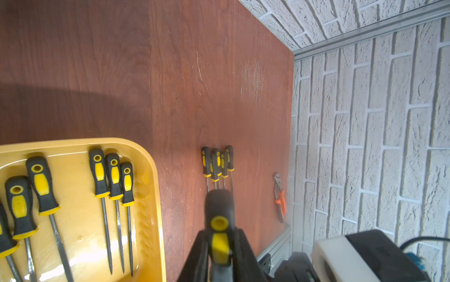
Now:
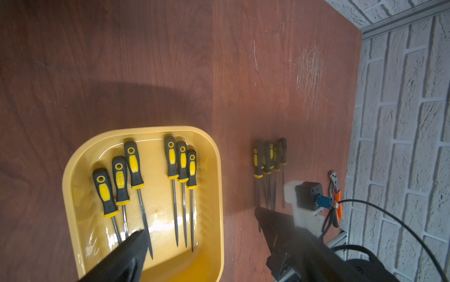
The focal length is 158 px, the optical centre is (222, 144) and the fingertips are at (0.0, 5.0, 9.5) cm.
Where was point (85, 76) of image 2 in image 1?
out of view
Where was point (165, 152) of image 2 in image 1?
[90, 166]
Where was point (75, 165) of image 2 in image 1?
out of view
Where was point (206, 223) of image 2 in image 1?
[147, 242]
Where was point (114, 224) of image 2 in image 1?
[10, 264]
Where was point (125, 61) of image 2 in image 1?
[28, 59]
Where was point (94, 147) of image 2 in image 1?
out of view
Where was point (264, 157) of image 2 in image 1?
[211, 165]
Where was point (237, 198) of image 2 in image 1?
[185, 208]
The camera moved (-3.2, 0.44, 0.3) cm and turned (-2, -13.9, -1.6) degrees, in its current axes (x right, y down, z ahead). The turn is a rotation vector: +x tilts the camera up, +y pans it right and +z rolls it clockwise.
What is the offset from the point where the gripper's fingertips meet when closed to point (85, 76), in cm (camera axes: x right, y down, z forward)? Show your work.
In image 1: out of view, so can't triangulate
Estimated depth ~ 19.0 cm
Right of the camera ~ -16.5 cm
Down from the camera ~ -7.7 cm
From the fingertips = (right, down, depth) - fingertips = (-16.5, -7.7, 19.0) - (0.0, 5.0, 9.5) = (-16.5, -12.7, 9.5) cm
Would closing now pinch that exact spot? no
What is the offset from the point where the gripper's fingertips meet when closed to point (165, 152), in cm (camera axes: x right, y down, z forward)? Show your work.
In image 1: (90, 166)
Lens distortion: small
Without the rotation = (90, 166) rotated by (2, 13.9, 1.6) degrees = (145, 155)
Disparity in x = 145 - 165 = -20 px
Pixels from centre = 145 - 222 = -77 px
Depth = (focal length * move right - pixels from centre * move ahead) / disparity = (158 * (-3.2) - (-77) * 0.3) / (-20) = (-505.6 - (-23.1)) / (-20) = -482.5 / (-20) = 24.1 cm
Right of the camera ~ -8.6 cm
Down from the camera ~ 1.1 cm
From the fingertips = (right, down, depth) - fingertips = (-8.6, 1.1, 24.1) - (0.0, 5.0, 9.5) = (-8.6, -3.9, 14.6) cm
Would closing now pinch that exact spot? no
